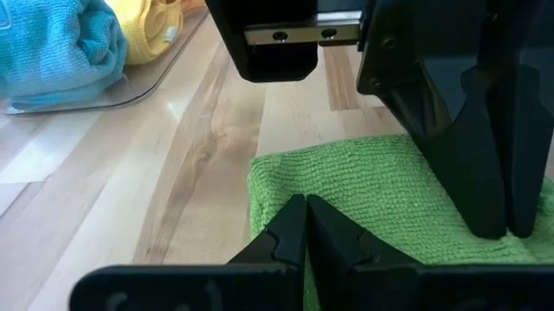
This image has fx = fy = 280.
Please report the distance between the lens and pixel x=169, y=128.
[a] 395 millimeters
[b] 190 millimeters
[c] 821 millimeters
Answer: b
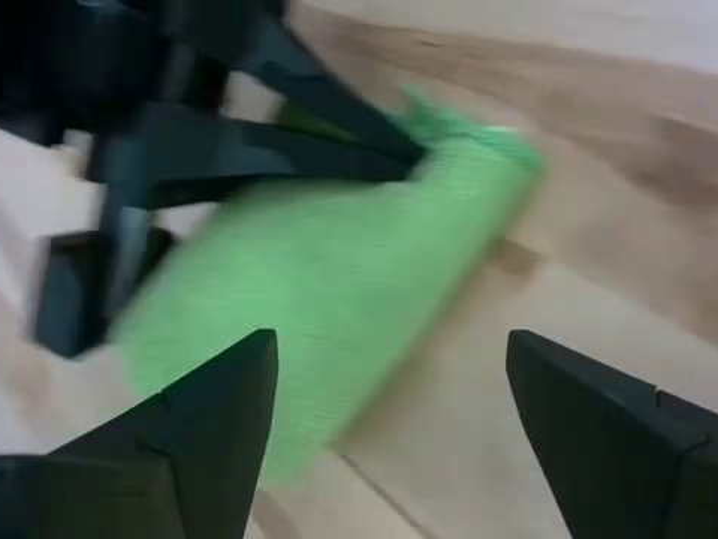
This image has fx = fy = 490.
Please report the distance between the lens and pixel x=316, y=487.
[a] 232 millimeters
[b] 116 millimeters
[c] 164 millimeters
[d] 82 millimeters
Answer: c
